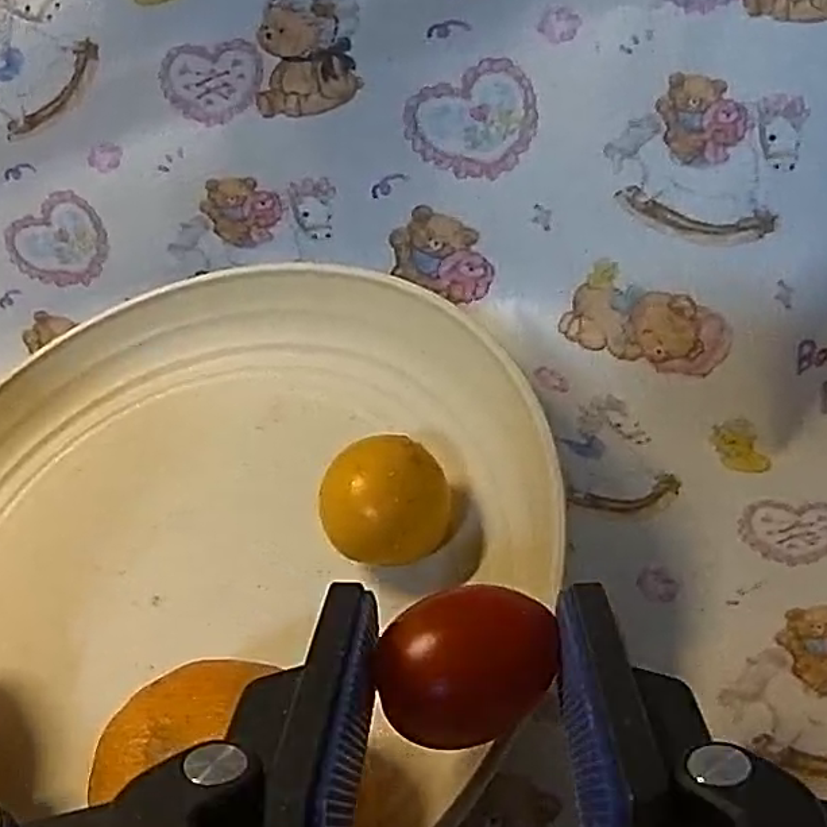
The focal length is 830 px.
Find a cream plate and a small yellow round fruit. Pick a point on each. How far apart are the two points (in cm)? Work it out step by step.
Cream plate: pixel (116, 521), depth ≈ 20.6 cm
Small yellow round fruit: pixel (386, 491), depth ≈ 16.5 cm
Difference in the image plane ≈ 7.9 cm
Depth difference = 20.6 − 16.5 = 4.1 cm
Total distance = √(difference in the image plane² + depth difference²) = √(7.9² + 4.1²) = 8.9 cm
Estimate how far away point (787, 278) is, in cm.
20.5
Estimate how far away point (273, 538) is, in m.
0.190
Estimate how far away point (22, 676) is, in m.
0.177
